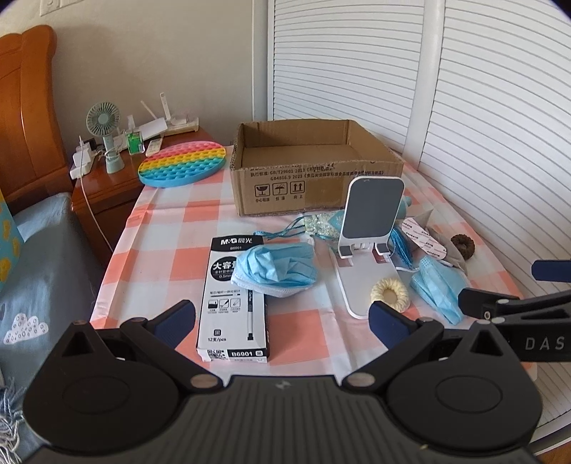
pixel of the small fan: x=103, y=135
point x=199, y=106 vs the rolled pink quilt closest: Not in this picture.
